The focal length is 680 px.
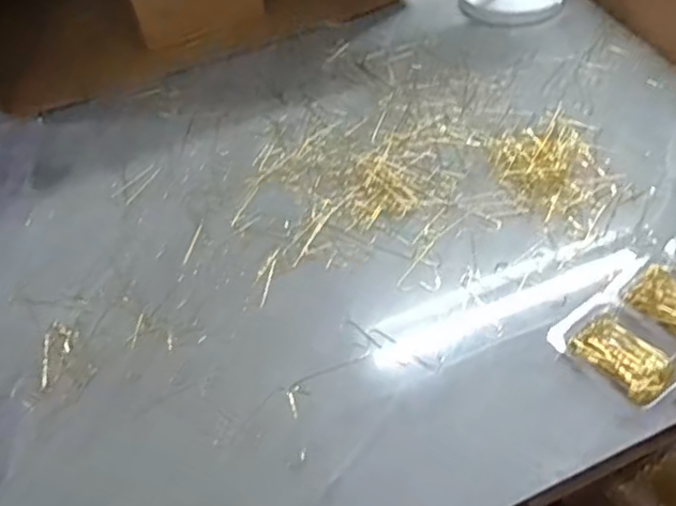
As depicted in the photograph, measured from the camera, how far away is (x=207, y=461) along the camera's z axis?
480mm

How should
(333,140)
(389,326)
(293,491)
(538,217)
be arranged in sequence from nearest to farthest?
1. (293,491)
2. (389,326)
3. (538,217)
4. (333,140)

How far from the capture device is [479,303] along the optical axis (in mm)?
560

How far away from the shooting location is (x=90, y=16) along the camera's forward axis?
36.04 inches

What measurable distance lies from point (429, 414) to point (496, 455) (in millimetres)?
55

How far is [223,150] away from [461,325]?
0.992ft

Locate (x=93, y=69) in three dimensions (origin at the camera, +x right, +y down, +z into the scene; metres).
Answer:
(-0.308, -0.232, 0.857)

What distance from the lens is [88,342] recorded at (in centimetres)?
54.7

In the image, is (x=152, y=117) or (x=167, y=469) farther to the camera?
(x=152, y=117)

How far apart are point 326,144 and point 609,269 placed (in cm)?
29.5

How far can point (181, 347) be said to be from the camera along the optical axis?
543 millimetres

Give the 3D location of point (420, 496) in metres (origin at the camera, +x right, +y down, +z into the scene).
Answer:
(0.056, 0.166, 0.463)

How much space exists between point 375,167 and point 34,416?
1.190 ft

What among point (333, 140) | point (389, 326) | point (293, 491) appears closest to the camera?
point (293, 491)

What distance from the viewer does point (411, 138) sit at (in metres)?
0.68

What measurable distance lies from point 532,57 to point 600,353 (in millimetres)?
392

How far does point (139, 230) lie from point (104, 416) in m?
0.18

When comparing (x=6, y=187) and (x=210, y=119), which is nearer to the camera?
(x=6, y=187)

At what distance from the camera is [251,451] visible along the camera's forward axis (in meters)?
0.48

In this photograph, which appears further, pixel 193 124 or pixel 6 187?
pixel 193 124

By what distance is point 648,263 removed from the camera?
56.2cm

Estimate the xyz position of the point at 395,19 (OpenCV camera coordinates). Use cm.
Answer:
(7.1, -28.5, 82.3)

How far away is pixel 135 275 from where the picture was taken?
0.59m
